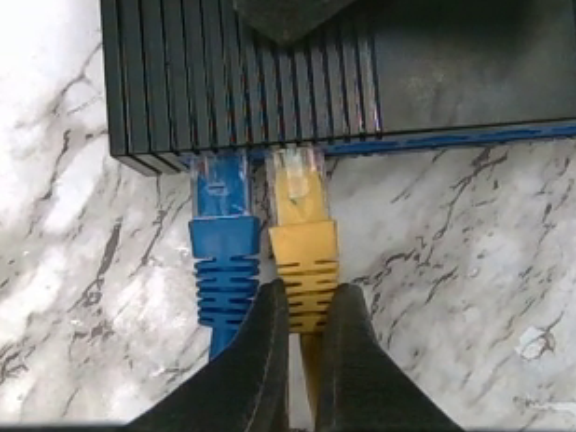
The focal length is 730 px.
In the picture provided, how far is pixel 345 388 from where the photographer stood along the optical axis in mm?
92

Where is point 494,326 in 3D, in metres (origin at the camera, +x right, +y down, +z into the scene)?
(0.047, 0.025, 0.164)

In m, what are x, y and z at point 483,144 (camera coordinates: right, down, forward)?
(0.044, -0.016, 0.160)

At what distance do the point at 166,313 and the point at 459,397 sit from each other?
0.228 ft

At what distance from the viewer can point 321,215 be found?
145 millimetres

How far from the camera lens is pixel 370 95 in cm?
13.4

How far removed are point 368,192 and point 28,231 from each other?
78 mm

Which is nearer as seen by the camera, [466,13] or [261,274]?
[466,13]

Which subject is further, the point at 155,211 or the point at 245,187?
the point at 155,211

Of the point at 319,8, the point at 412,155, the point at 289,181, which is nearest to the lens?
the point at 319,8

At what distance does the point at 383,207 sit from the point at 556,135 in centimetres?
4.1

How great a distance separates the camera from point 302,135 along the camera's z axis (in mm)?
136

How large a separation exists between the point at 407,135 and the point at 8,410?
0.112 m

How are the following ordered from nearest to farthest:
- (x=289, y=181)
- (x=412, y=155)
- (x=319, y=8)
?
(x=319, y=8) < (x=289, y=181) < (x=412, y=155)

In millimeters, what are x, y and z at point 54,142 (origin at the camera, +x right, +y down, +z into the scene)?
(-53, -17, 171)

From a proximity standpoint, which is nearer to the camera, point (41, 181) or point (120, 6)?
point (120, 6)

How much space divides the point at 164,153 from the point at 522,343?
0.296 ft

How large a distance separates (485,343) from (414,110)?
6.2 cm

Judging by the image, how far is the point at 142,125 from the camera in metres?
0.138

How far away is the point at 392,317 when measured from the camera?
166 millimetres

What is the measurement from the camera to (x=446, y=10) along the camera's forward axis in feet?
0.434

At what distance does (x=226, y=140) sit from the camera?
13.7 cm

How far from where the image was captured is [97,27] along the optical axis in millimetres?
169
